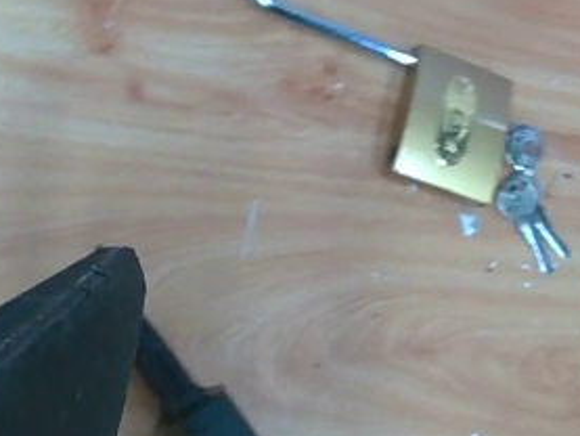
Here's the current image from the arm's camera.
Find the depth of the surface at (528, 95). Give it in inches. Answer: 15.5 inches
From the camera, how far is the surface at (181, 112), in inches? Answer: 13.5 inches
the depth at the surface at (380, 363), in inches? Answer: 14.0 inches
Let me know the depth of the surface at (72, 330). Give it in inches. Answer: 4.7 inches
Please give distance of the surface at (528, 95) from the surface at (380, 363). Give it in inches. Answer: 5.4 inches
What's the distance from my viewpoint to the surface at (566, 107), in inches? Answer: 15.7 inches
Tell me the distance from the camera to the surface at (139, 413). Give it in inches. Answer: 12.8 inches
